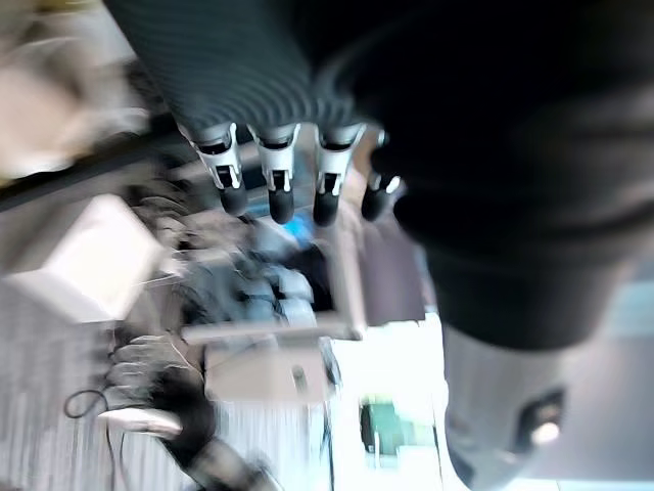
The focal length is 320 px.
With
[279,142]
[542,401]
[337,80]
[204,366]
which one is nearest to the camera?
[337,80]

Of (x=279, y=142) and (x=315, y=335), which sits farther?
(x=315, y=335)

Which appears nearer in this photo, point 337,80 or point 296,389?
point 337,80

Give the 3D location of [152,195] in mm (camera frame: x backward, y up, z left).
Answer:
(-1160, 258, 660)

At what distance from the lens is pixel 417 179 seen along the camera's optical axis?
64mm

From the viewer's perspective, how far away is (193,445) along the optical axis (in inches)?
14.34

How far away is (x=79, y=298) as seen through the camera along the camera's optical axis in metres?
0.73

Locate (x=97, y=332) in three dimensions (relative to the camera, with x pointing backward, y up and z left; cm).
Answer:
(-88.2, -18.2, 65.3)

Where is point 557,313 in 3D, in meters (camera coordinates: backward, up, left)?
(-0.064, -0.009, -0.045)

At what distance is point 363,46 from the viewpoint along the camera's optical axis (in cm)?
4.9

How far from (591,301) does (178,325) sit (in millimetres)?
1270

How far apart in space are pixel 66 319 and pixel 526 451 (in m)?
1.03

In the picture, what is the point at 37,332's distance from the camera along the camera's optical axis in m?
0.75

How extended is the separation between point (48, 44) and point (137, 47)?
0.50 metres

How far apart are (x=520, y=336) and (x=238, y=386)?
1.34 meters

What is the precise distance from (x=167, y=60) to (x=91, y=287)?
34.73 inches

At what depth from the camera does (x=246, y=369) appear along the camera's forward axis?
1254 mm

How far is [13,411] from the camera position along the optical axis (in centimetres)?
67.1

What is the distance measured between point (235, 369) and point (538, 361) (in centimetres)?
132.8

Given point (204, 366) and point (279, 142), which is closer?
point (279, 142)

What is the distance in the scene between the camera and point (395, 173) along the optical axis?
70 mm

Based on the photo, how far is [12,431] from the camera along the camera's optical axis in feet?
2.17

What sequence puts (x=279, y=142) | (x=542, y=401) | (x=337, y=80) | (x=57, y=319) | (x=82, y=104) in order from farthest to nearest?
(x=57, y=319) → (x=82, y=104) → (x=279, y=142) → (x=542, y=401) → (x=337, y=80)
